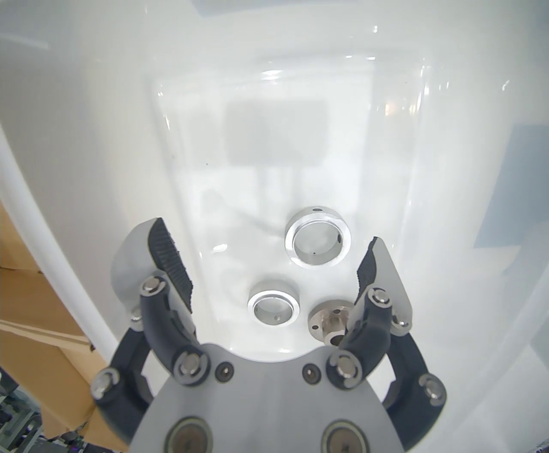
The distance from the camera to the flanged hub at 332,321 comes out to 19.1 cm.
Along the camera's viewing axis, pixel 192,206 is 16.5 cm out.
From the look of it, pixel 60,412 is 29.3 cm from the camera.
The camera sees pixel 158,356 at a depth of 6.5 cm.
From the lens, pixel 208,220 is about 16.9 cm away.
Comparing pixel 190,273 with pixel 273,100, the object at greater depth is pixel 190,273.
